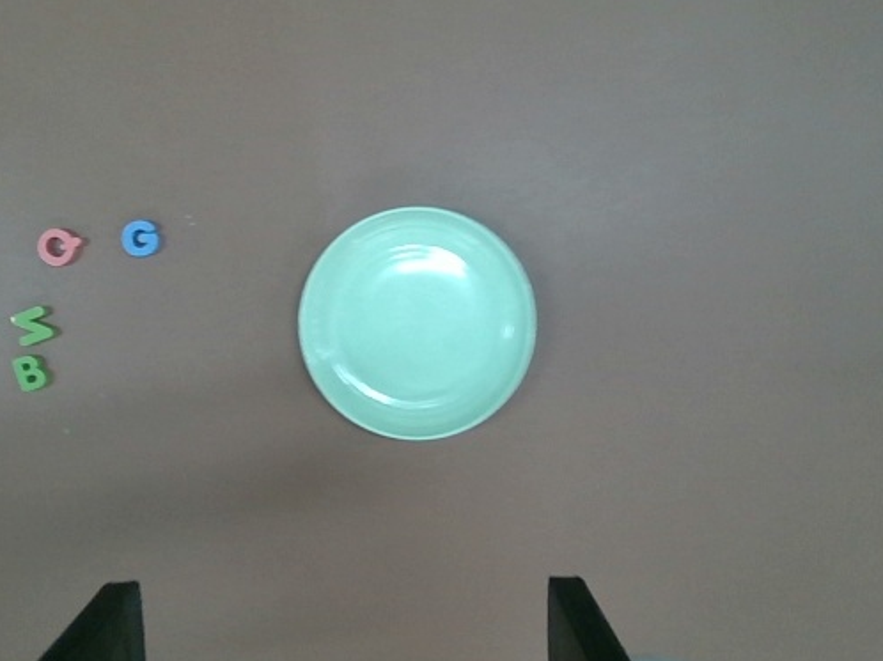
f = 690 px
How far must the end effector travel sideways and vertically to aim directly at the mint green plate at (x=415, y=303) in mm? Leave out the unit. Positive means right and up.

(+36, +42)

how far ahead of the gripper tips is the mint green plate along its axis
Measure in mm. Leave out the unit.

439

